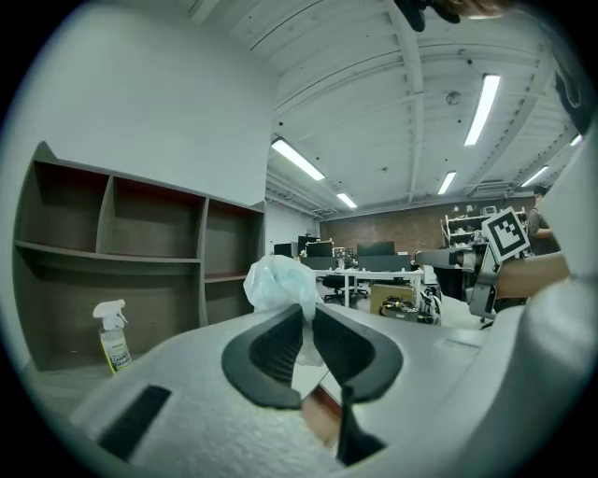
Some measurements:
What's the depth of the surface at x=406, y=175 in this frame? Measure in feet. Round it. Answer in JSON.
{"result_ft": 9}
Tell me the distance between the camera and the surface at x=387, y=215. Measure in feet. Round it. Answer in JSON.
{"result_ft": 15}
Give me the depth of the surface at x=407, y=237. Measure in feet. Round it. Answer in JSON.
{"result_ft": 13}
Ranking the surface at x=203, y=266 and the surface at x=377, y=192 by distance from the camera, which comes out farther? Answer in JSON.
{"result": "surface at x=377, y=192"}
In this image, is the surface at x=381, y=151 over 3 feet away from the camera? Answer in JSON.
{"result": true}
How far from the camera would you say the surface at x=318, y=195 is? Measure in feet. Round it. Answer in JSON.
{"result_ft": 14}
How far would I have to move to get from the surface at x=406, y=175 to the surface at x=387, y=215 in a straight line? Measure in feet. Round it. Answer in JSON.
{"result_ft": 6}
